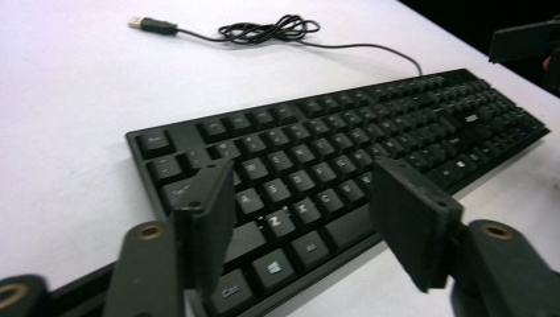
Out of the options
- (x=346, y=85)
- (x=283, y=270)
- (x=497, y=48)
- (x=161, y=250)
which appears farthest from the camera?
(x=346, y=85)

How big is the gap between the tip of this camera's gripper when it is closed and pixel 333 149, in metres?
0.099

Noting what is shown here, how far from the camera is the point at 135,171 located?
18.0 cm

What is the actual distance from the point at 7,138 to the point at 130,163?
0.072m

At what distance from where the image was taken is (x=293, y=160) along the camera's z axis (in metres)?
0.195

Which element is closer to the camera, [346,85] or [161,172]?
[161,172]

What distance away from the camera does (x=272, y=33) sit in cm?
33.3

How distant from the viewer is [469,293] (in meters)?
0.060

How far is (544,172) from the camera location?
302mm

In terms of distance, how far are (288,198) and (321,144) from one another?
0.182 ft

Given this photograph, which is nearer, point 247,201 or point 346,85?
point 247,201

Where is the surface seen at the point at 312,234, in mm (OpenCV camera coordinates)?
(18, 42, 160)

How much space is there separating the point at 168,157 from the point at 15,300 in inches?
4.77

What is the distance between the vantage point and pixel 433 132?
0.847 ft

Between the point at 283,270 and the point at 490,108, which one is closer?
the point at 283,270

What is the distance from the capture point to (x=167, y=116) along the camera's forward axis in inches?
8.57

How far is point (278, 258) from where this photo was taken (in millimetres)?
146

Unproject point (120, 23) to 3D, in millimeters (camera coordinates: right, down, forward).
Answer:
(-162, -138, 290)

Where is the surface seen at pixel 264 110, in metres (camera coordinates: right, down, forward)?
(-0.011, -0.036, 0.216)

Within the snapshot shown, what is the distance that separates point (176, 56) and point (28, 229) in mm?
190

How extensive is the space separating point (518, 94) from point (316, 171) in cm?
42.4

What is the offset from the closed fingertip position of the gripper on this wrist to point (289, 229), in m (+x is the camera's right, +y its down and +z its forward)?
(-0.004, 0.031, 0.044)

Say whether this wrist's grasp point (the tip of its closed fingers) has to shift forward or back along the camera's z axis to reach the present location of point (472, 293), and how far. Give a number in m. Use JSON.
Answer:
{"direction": "back", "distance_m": 0.054}

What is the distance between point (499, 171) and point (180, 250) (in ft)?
1.061

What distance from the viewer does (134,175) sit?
0.178 meters

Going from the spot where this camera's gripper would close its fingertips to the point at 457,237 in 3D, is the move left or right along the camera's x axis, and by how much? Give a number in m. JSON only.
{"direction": "right", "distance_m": 0.033}

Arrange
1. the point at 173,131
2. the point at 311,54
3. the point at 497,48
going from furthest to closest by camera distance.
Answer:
1. the point at 311,54
2. the point at 497,48
3. the point at 173,131
